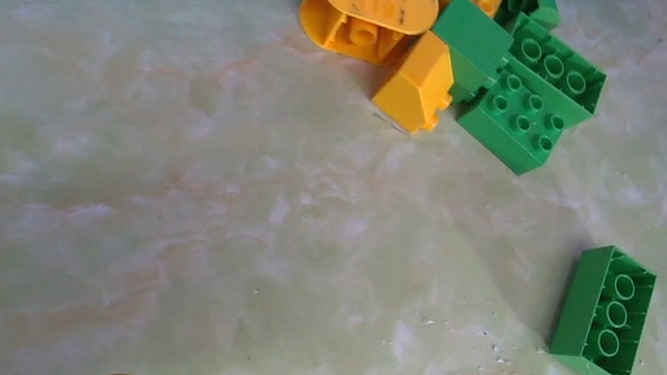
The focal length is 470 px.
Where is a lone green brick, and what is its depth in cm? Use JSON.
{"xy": [604, 314], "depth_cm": 23.2}
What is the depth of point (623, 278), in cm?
24.3
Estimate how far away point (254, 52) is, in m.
0.233
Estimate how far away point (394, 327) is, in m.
0.224
